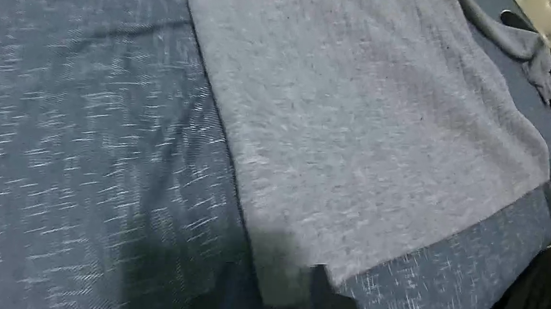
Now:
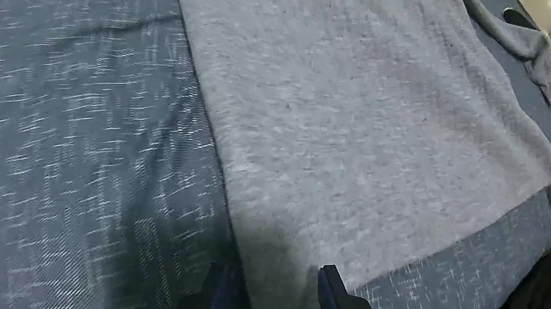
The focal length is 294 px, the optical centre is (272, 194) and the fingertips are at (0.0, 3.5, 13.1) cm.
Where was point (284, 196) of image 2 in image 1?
[290, 187]
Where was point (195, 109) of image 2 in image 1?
[207, 108]
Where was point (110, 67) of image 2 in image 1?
[125, 68]
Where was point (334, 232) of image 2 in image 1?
[336, 220]
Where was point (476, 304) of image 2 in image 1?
[473, 296]
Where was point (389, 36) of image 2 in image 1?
[386, 40]
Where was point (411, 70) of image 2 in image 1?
[409, 72]
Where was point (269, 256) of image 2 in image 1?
[276, 241]
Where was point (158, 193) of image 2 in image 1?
[172, 184]
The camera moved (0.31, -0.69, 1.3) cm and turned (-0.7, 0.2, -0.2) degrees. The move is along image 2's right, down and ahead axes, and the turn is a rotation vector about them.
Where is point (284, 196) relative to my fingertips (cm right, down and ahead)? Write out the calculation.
In image 1: (290, 187)
Lens distortion: too large to triangulate
Depth by eye ~ 16.0 cm
Right of the camera = (x - centre x) * depth / focal length = (284 - 272) * 16.0 / 294 = 0.7 cm
Down from the camera = (y - centre y) * depth / focal length = (196 - 194) * 16.0 / 294 = 0.1 cm
From the fingertips = (right, down, depth) - fingertips = (0.7, 0.1, 16.0) - (0.0, 3.5, 13.1) = (0.7, -3.4, 2.9) cm
Would the fingertips close on that exact spot? no
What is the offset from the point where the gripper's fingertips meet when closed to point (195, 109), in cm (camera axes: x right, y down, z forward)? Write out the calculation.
In image 1: (207, 108)
Lens distortion: small
With the camera's turn undone = (207, 108) rotated by (0.7, -0.2, 0.2) degrees = (206, 104)
Shift in x = 206 - 195 = 11 px
Pixels from centre = 206 - 272 = -66 px
Depth = (focal length * move right - pixels from centre * move ahead) / shift = (294 * 0.31 - (-66) * 1.3) / 11 = (91.14 - (-85.8)) / 11 = 176.94 / 11 = 16.1 cm
Right of the camera ~ -4.4 cm
Down from the camera ~ -4.9 cm
From the fingertips = (right, down, depth) - fingertips = (-4.4, -4.9, 16.1) - (0.0, 3.5, 13.1) = (-4.4, -8.4, 3.0) cm
Would the fingertips close on that exact spot? no
